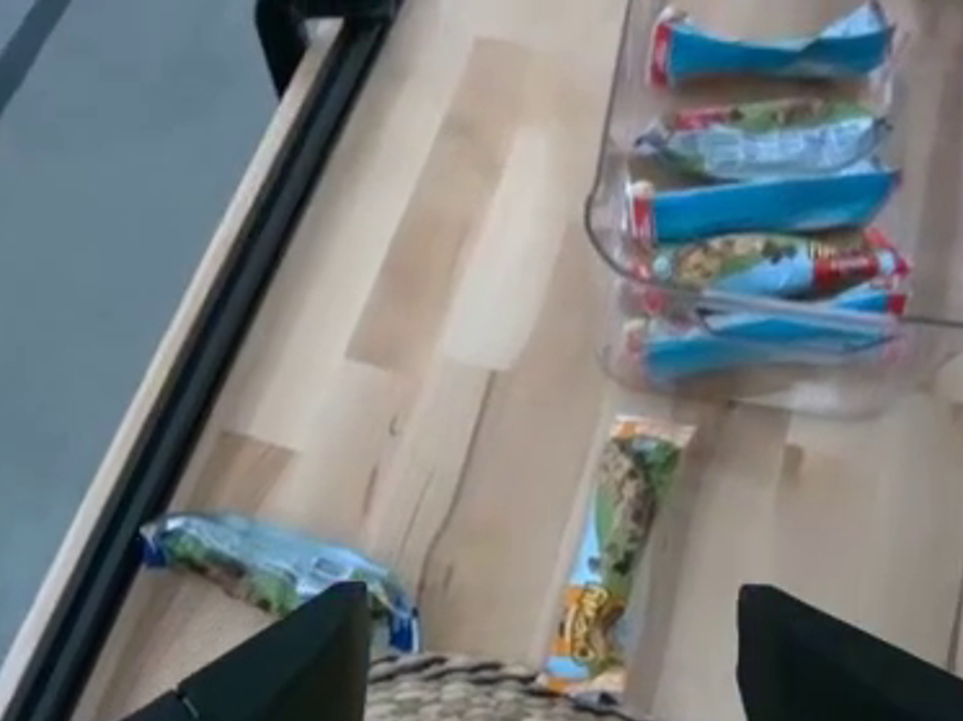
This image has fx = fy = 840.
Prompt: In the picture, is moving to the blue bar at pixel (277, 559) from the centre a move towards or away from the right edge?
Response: Away from.

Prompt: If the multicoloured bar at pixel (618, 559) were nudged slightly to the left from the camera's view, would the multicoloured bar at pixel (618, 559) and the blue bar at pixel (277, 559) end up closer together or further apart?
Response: Closer together.

